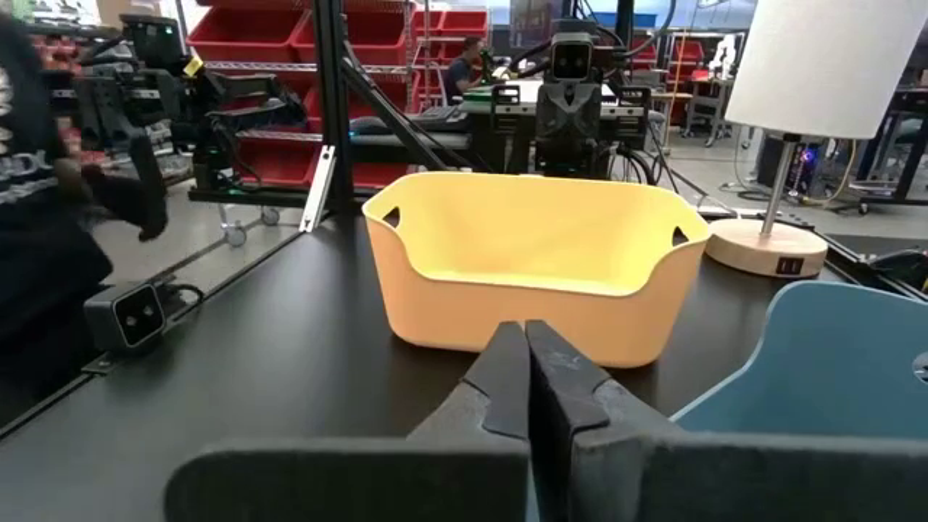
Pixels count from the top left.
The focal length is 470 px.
**Sideways, where's the blue bin seen at <827, 382> compared to the fingertips? Round it.**
Right 20cm

**How far to go forward till I'm level with the blue bin seen at <827, 382>? Round it.**
14cm

